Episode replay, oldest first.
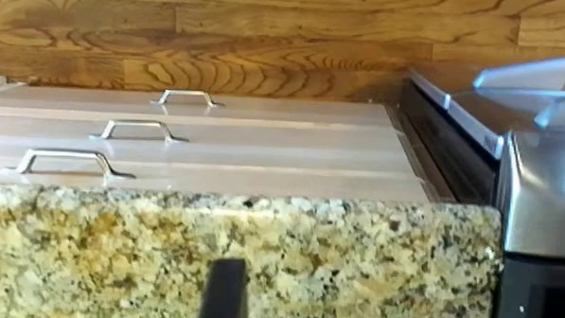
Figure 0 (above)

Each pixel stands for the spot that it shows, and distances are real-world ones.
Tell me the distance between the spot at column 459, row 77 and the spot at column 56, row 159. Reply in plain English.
Approximately 27.1 inches.
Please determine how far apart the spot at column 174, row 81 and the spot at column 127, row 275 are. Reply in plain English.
38.7 inches
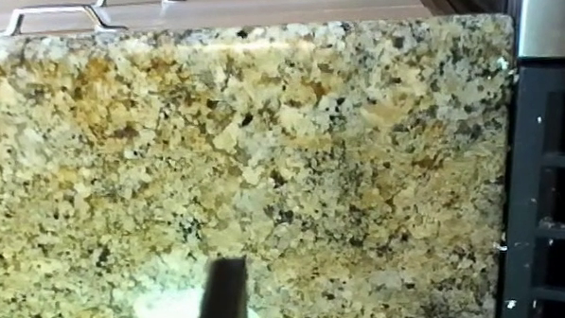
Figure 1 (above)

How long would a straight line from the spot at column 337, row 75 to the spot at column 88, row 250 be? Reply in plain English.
It comes to 10.4 inches.
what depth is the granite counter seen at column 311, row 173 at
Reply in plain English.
Estimated at 22.3 inches.
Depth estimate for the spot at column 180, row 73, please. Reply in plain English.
Roughly 21.5 inches from the viewpoint.
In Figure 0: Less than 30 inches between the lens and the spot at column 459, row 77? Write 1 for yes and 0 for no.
0
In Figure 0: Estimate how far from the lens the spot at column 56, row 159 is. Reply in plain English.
Roughly 28.1 inches from the viewpoint.
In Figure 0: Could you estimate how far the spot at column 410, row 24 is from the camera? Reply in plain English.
57.2 inches from the camera.
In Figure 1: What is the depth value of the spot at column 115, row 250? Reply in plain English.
I'd estimate 23.8 inches.
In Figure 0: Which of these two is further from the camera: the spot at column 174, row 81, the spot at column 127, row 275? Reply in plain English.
The spot at column 174, row 81 is further.
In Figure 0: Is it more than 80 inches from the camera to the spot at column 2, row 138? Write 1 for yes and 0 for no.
0
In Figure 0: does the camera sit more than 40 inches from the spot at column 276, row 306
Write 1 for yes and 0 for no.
0
